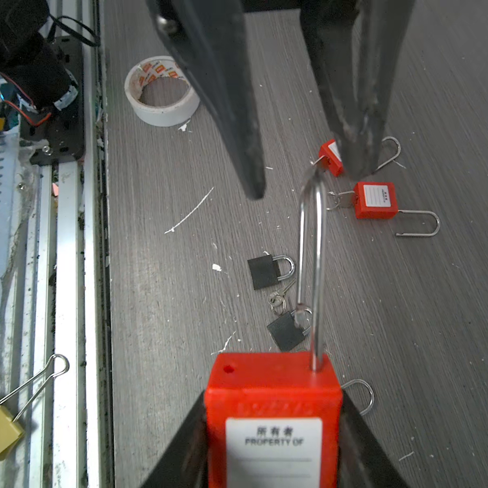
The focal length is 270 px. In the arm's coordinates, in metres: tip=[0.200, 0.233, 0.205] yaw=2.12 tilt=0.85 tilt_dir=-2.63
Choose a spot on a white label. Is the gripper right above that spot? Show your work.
White label: at (272, 448)
Going straight down, the gripper lands at: (269, 402)
Gap right in the image ≈ 0.000 m
Gap up in the image ≈ -0.009 m
Image right, in the arm's axes = (cos(yaw), sin(yaw)) = (cos(2.12), sin(2.12)) = (-0.522, 0.853)
Image up, in the arm's axes = (-sin(yaw), cos(yaw)) = (-0.853, -0.522)
Move = gap right · image right + gap up · image up = 0.000 · (-0.522, 0.853) + (-0.009) · (-0.853, -0.522) = (0.008, 0.005) m
New position = tip + move = (0.200, 0.233) + (0.008, 0.005) = (0.208, 0.238) m
Distance to move = √(0.008² + 0.005²) = 0.009 m
Lined up (within 0.02 m)? 0.009 < 0.02, so yes
